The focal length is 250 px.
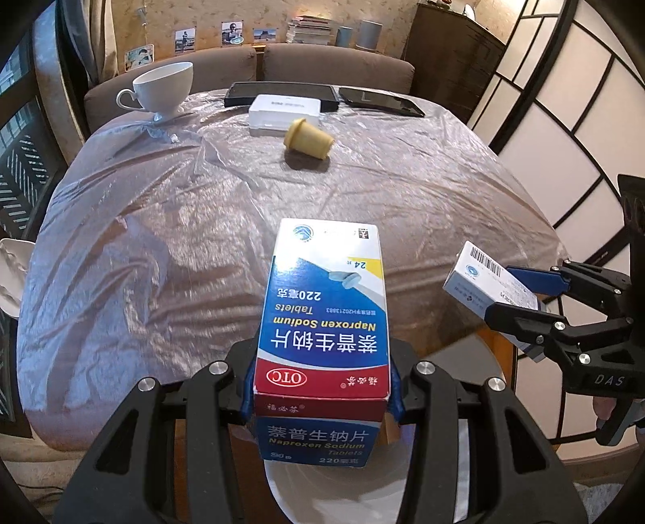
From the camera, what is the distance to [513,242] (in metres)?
0.216

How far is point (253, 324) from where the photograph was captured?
0.137m

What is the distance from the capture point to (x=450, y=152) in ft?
0.949

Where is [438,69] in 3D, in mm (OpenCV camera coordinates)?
(740, -1208, 1056)

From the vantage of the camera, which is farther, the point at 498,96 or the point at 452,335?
the point at 498,96

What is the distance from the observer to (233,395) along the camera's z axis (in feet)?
0.213

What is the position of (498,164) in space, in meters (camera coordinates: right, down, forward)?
(0.306, -0.170, 0.319)

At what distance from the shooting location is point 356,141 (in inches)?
9.95

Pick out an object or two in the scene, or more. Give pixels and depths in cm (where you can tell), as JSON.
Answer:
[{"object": "white bin", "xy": [331, 492]}, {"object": "black tablet", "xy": [278, 91]}, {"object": "yellow cup", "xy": [308, 139], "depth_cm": 20.2}, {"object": "white box", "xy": [284, 113], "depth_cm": 22.8}, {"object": "phone", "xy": [381, 103], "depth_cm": 32.0}, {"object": "white teacup", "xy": [163, 91], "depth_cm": 19.6}]

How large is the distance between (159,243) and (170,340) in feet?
0.239

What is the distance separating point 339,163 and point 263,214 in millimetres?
97

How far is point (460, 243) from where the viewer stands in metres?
0.198

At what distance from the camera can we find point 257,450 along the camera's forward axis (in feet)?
0.334

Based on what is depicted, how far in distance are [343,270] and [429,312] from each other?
0.099 m

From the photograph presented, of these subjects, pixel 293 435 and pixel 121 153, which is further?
pixel 121 153

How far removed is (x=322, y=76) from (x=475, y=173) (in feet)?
3.807

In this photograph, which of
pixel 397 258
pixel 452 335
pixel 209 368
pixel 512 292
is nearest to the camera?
pixel 209 368

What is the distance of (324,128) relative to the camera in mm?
258
